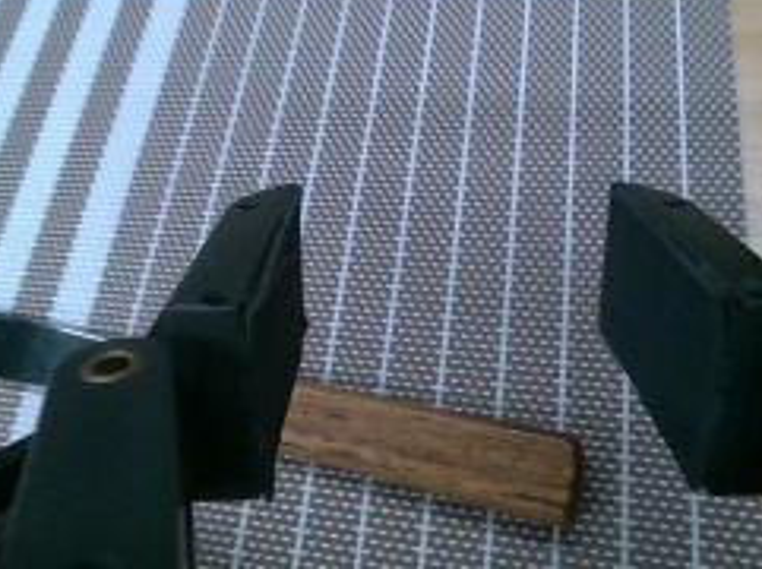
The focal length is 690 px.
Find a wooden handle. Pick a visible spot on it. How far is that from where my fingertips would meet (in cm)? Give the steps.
Where the fingertips would meet: at (451, 229), depth: about 11.2 cm
Wooden handle: at (497, 466), depth: about 13.2 cm
Forward = object depth - fingertip depth = 13.2 - 11.2 = 2.0 cm
Right of the fingertips: about 1.1 cm
Down from the fingertips: about 4.7 cm
Straight-line distance = sqrt(forward^2 + right^2 + down^2) = sqrt(2.0^2 + 1.1^2 + 4.7^2) = 5.2 cm
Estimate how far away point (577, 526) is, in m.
0.13
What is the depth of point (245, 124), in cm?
18.6
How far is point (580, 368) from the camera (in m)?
0.14
